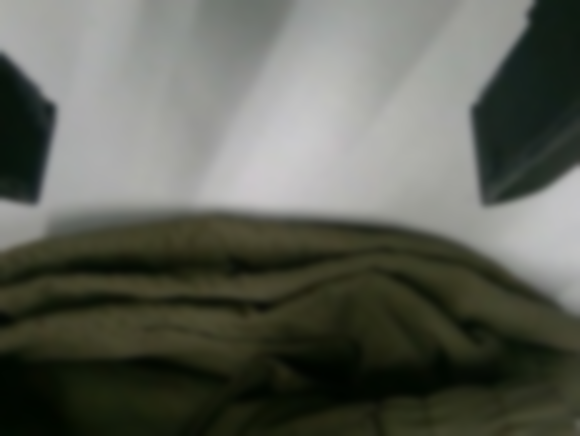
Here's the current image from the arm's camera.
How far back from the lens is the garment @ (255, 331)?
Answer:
17.1 cm.
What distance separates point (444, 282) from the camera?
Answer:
15.5 cm.
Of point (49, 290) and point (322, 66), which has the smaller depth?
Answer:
Point (322, 66).
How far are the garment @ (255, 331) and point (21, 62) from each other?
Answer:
12.5 cm.
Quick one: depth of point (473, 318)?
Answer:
15.9 cm.
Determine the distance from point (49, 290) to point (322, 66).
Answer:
12.8 cm.
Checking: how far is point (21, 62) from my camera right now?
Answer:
15.0 cm.
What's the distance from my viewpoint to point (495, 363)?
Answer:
15.4 cm.
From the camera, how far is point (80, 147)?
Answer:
16.6 cm.
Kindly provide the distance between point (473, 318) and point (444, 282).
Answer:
1.9 cm.
